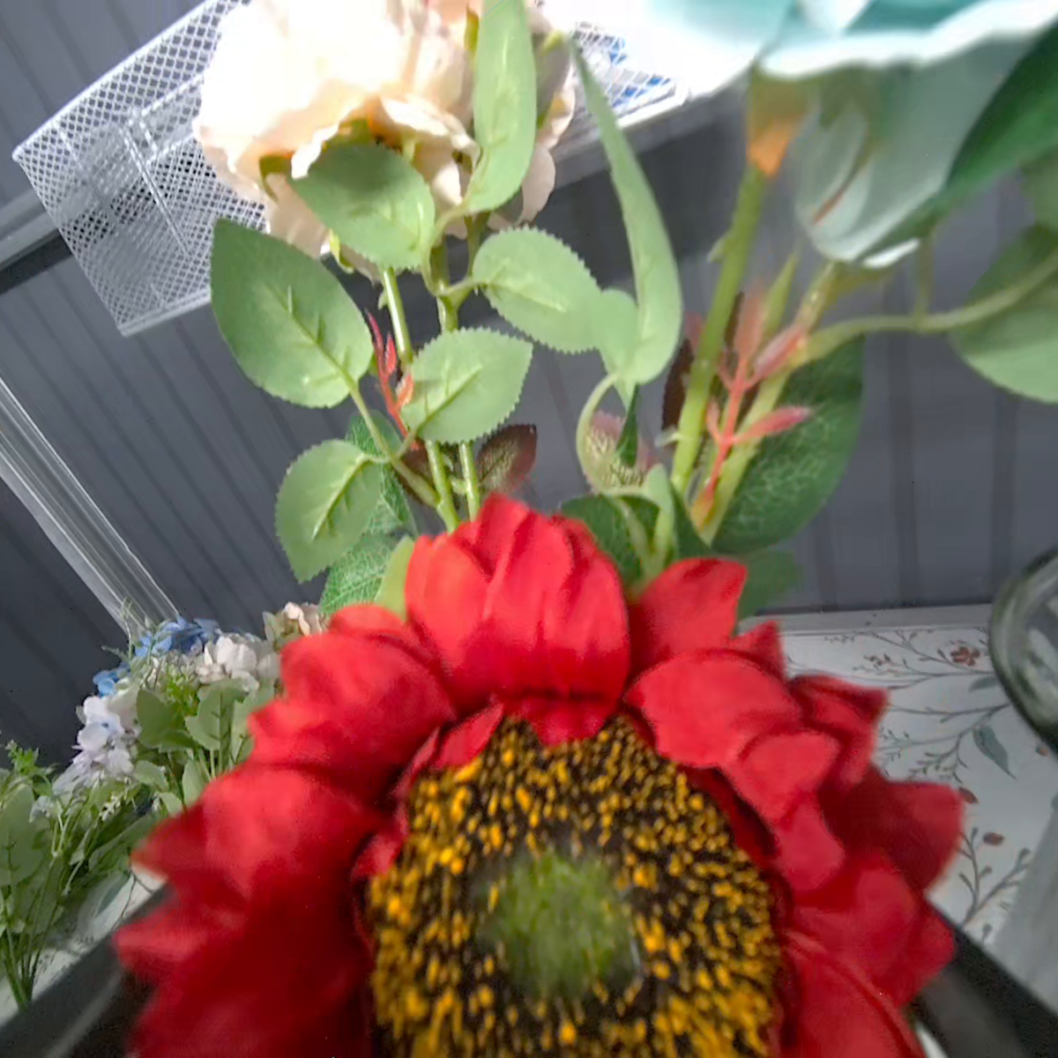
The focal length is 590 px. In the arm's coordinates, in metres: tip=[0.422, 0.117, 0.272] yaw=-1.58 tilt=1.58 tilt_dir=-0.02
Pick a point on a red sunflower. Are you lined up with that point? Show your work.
Red sunflower: at (548, 835)
Where the gripper would land if lowered vertically: (531, 854)
Offset right in the picture ≈ 0.009 m
Offset up in the picture ≈ -0.016 m (as if seen from straight overhead; perspective puts the point's pixel above the landing spot)
Picture right, in the arm's axes = (cos(yaw), sin(yaw)) = (cos(-1.58), sin(-1.58)) = (-0.009, -1.000)
Picture up, in the arm's axes = (-sin(yaw), cos(yaw)) = (1.000, -0.009)
Move = offset right * picture right + offset up * picture up = 0.009 * (-0.009, -1.000) + (-0.016) * (1.000, -0.009) = (-0.016, -0.009) m
New position = tip + move = (0.422, 0.117) + (-0.016, -0.009) = (0.406, 0.108) m
Length of the move = sqrt((-0.016)^2 + (-0.009)^2) = 0.018 m
Lined up (within 0.02 m)? 0.018 < 0.02, so yes
